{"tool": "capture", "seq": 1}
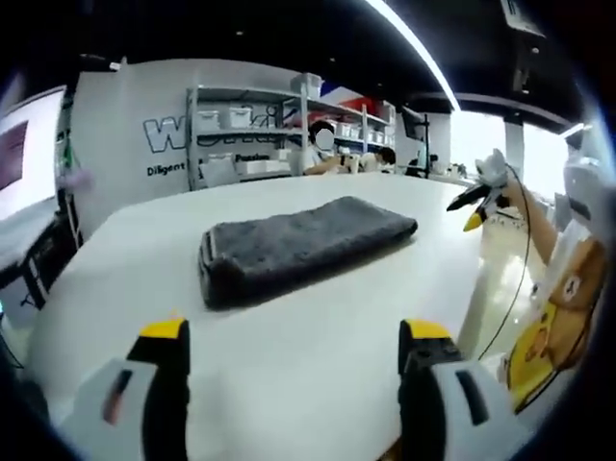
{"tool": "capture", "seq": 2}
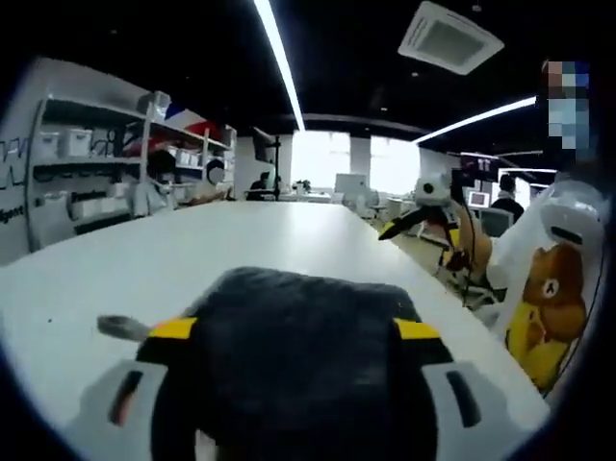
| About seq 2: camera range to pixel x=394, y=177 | 582 centimeters |
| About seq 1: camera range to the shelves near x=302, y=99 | 242 centimeters |
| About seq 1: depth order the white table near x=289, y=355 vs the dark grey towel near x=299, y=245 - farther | the dark grey towel |
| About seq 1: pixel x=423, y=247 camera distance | 31 centimeters |
